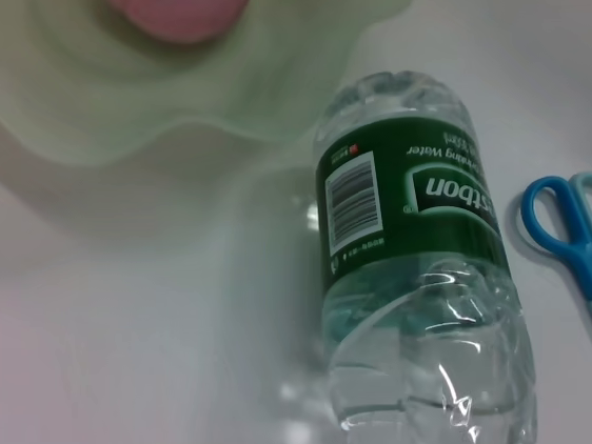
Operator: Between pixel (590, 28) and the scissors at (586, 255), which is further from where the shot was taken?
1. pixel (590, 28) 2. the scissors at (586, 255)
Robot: 1
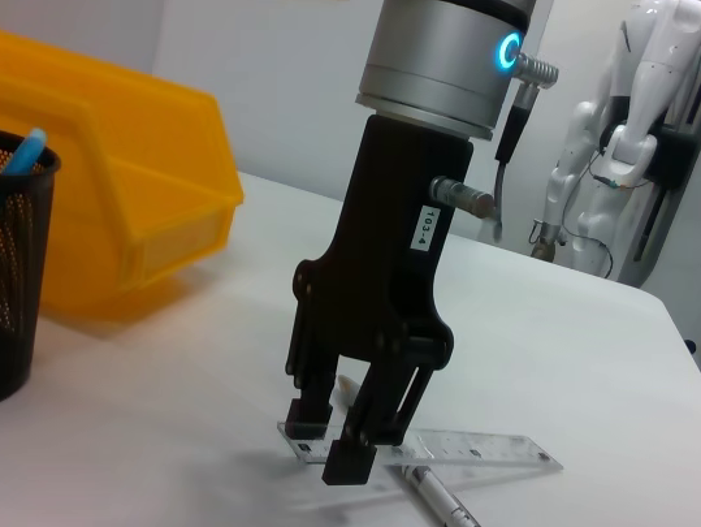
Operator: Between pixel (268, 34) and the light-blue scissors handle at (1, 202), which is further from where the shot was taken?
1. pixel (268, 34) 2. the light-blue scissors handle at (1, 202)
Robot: 1
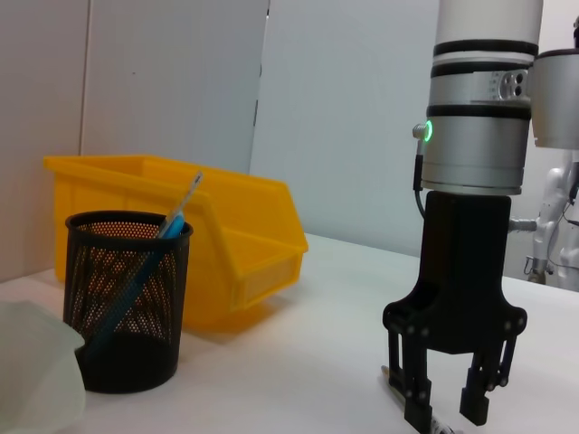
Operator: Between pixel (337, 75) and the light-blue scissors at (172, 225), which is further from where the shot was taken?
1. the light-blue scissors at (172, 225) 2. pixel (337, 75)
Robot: 2
